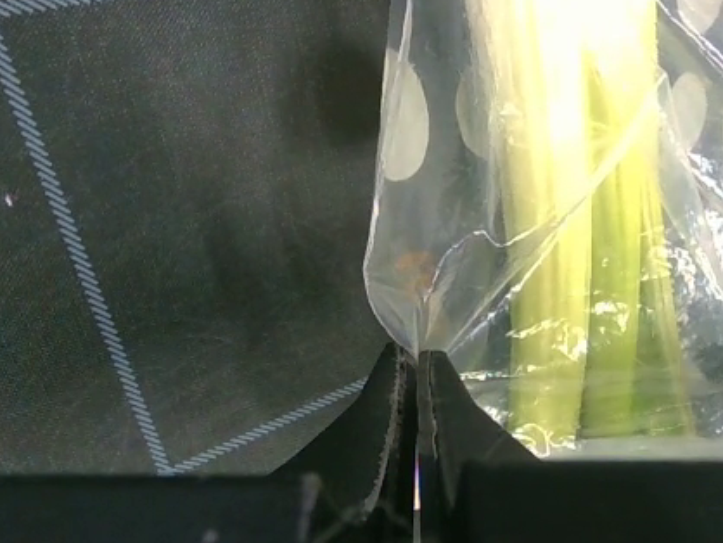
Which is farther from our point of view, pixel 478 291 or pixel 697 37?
pixel 697 37

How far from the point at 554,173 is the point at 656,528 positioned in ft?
0.50

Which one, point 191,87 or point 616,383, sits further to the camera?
point 616,383

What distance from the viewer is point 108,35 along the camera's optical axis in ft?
0.46

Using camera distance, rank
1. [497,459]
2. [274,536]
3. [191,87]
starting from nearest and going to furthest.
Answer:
1. [274,536]
2. [497,459]
3. [191,87]

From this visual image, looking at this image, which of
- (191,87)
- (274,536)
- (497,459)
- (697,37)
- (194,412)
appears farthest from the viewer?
(697,37)

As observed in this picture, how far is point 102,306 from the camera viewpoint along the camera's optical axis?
154mm

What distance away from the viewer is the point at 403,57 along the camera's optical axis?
0.540 feet

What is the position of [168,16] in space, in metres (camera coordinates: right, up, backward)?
(-0.039, 0.053, -0.144)

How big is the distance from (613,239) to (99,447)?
14.2 cm

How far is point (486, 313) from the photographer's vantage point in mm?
179

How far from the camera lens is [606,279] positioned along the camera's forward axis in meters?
0.19

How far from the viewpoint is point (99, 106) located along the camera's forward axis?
143mm

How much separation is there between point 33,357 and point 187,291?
0.03 metres

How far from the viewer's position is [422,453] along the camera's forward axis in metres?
0.09

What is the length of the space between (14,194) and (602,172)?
0.14 metres

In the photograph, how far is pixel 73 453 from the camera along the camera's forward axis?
160 mm

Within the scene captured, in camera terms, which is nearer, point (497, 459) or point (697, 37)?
point (497, 459)

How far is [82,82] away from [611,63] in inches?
4.93

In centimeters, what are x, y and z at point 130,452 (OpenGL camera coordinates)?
(-5.4, -4.3, -16.6)

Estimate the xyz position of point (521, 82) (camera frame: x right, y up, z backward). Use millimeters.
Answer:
(40, 47, -165)

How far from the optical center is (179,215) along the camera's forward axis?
0.16 m

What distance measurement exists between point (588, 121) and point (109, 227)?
12.0 cm
